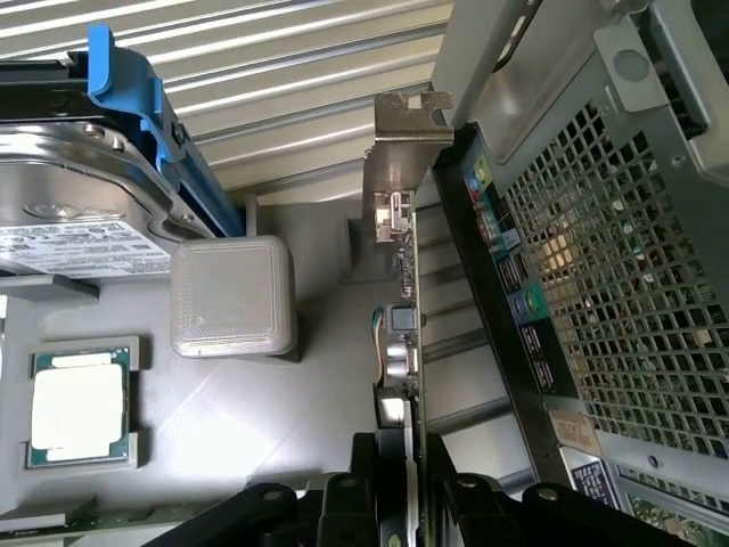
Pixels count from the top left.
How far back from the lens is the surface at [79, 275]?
21.5 centimetres

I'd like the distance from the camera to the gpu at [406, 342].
13.8 centimetres

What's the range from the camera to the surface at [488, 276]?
24.0 centimetres

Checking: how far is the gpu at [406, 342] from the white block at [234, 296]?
5.7 centimetres

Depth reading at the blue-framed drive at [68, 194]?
12.8 centimetres

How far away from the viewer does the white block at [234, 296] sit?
10.6 centimetres

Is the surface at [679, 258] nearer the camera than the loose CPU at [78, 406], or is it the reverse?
The surface at [679, 258]

